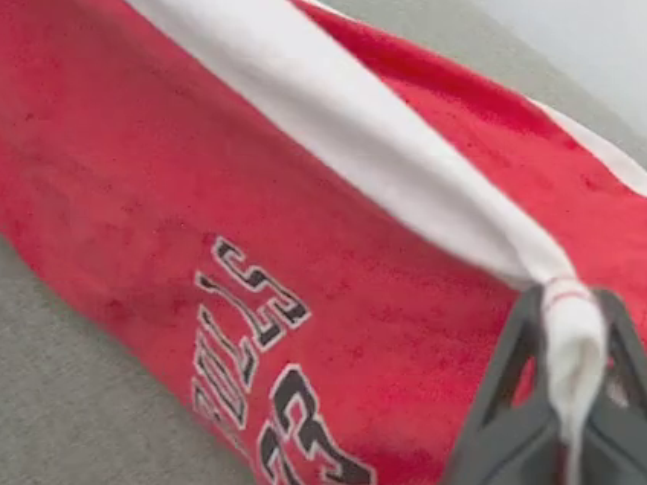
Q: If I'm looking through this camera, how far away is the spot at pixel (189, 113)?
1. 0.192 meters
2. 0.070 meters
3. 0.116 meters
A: 1. 0.192 meters
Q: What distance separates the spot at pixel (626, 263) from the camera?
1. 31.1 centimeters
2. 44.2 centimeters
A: 1. 31.1 centimeters
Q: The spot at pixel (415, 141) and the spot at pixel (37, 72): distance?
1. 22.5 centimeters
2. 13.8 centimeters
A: 2. 13.8 centimeters
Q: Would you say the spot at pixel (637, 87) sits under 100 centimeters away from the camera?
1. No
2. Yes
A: 2. Yes
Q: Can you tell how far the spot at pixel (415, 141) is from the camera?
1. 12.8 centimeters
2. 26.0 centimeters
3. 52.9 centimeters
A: 1. 12.8 centimeters
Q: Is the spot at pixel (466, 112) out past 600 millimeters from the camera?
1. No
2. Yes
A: 1. No
